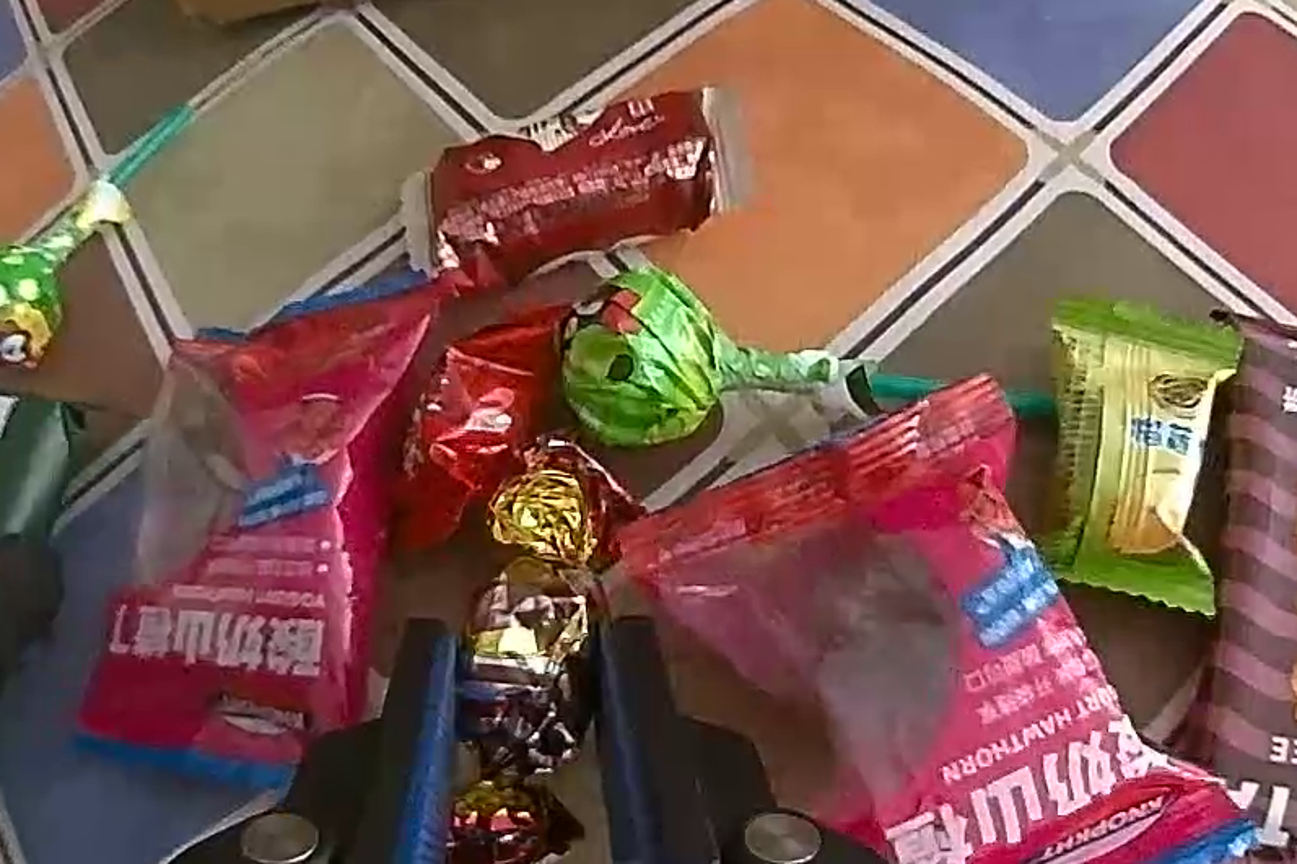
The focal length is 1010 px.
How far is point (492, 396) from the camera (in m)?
0.141
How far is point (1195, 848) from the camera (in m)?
0.083
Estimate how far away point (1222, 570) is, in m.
0.111
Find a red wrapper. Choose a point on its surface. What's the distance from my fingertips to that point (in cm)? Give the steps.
Where the fingertips would meet: pixel (533, 653), depth ~ 12.9 cm
Red wrapper: pixel (641, 170), depth ~ 15.7 cm
Forward = object depth - fingertip depth = 15.7 - 12.9 = 2.8 cm
Right of the fingertips ~ 1.7 cm
Down from the fingertips ~ -6.9 cm
Straight-line distance = sqrt(forward**2 + right**2 + down**2) = sqrt(2.8**2 + 1.7**2 + (-6.9)**2) = 7.6 cm
